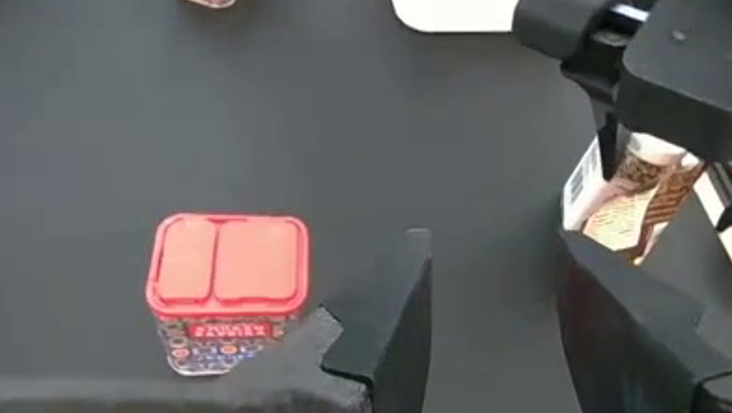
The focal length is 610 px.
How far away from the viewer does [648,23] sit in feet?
0.670

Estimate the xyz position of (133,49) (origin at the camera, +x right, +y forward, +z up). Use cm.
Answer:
(-16.6, 44.9, 11.3)

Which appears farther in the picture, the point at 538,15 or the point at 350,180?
the point at 350,180

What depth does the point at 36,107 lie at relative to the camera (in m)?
0.411

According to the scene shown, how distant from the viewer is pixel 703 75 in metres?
0.187

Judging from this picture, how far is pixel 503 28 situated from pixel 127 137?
31.1cm

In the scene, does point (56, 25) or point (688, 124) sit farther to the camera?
point (56, 25)

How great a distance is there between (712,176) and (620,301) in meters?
0.455

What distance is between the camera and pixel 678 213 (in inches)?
16.88

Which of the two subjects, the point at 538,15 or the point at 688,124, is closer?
the point at 688,124

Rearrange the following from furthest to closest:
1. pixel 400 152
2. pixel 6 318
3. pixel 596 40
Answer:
pixel 400 152 → pixel 6 318 → pixel 596 40

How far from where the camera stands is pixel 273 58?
46.3 cm

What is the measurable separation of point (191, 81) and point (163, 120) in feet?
0.133

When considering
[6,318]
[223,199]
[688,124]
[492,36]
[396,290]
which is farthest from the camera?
[492,36]

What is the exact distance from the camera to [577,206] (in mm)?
380

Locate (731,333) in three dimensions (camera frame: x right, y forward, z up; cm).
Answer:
(4.1, 6.4, -1.4)

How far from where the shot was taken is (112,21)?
46.1 cm

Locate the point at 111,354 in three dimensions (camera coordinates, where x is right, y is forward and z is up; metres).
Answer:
(-0.129, 0.332, -0.075)

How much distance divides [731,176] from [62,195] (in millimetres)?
478

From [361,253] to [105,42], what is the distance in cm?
24.5

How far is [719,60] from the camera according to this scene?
0.189 m

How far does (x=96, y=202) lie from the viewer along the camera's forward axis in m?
0.378
